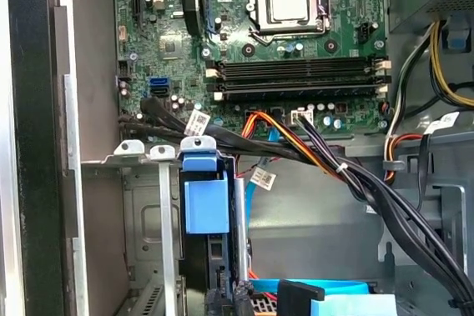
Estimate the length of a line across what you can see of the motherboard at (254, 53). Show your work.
Actual size ≈ 24.5 cm
Endpoints: (118, 53), (385, 53)
Size in the image = 385 − 118 = 267 px
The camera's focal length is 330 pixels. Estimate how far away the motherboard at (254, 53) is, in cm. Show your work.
Distance from the camera = focal length × actual size / size in the image = 330 × 24.5 / 267 = 30.3 cm
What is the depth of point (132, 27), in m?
0.30
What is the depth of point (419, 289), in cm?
27.6
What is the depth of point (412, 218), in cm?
21.9
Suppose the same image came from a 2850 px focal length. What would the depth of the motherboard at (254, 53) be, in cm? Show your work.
Distance from the camera = focal length × actual size / size in the image = 2850 × 24.5 / 267 = 261.5 cm
